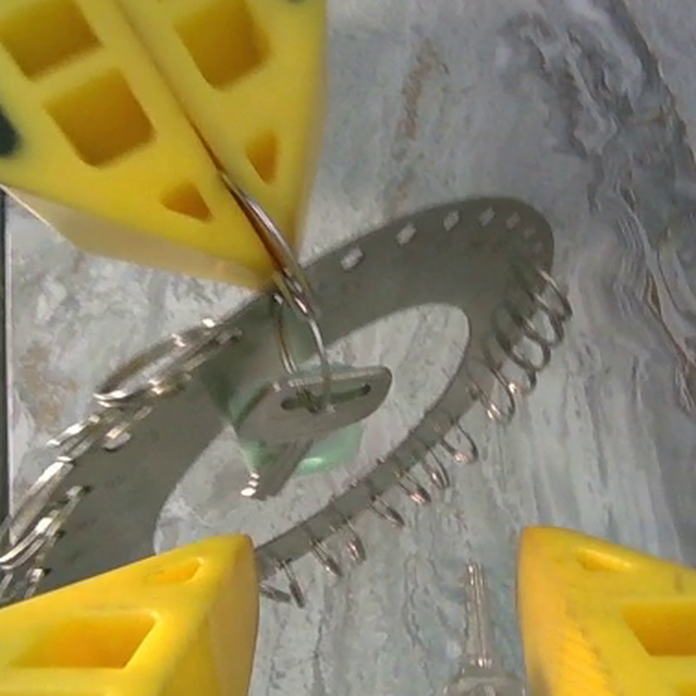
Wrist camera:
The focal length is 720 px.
Is the gripper to the left or right of the key at (481, 693) in the image?
left
Will moving the gripper forward by 10 cm undershoot the key at (481, 693) at the fingertips?
no
